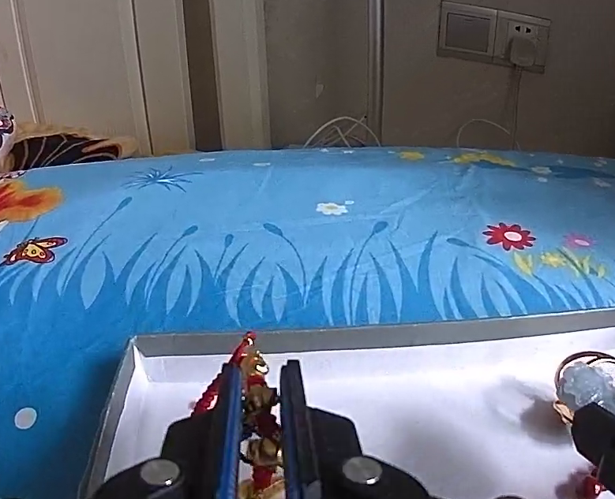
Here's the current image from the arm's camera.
The camera is separated from point (602, 448) by 12 cm.
In this image, the depth of point (524, 415) is roughly 20 cm.
Point (296, 142) has a depth from the camera of 80 cm.
Relative to the camera, point (226, 212) sits at a depth of 34 cm.
Measured from the camera, point (484, 404) is 21 cm away.
The camera's distance to point (432, 42) comes out to 67 cm.
